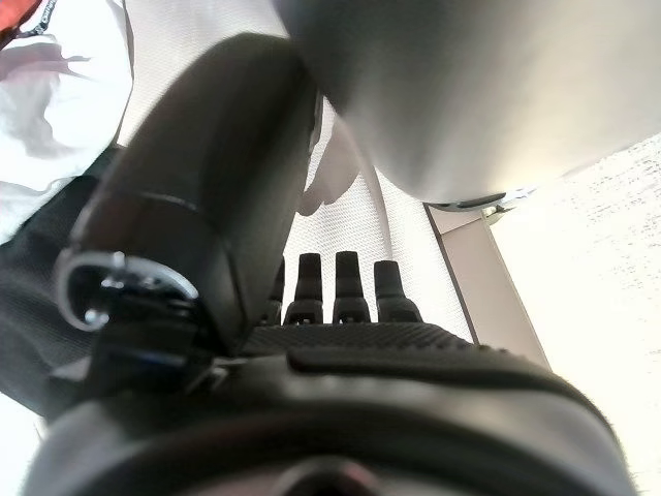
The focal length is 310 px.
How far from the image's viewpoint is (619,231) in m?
0.48

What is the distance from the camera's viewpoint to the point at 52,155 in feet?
0.93

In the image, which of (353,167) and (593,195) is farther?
(593,195)

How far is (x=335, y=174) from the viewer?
1.068 ft

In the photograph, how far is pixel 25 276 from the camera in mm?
268

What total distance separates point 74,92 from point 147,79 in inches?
2.64

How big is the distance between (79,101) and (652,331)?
82.4 centimetres

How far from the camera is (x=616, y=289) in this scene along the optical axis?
1.614 feet

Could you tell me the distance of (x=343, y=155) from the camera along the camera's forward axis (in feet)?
1.08

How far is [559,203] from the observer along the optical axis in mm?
514

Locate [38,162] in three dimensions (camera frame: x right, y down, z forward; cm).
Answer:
(-23.4, -7.3, 27.7)

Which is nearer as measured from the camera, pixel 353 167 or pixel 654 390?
pixel 353 167

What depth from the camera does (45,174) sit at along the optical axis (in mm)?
282

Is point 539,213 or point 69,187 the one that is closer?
point 69,187

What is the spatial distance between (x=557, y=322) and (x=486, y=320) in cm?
27.3

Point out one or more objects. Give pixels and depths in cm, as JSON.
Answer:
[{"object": "white garment", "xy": [53, 104], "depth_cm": 28.6}]

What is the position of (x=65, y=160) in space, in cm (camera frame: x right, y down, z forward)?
(-22.1, -7.8, 29.1)

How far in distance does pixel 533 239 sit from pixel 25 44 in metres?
0.73
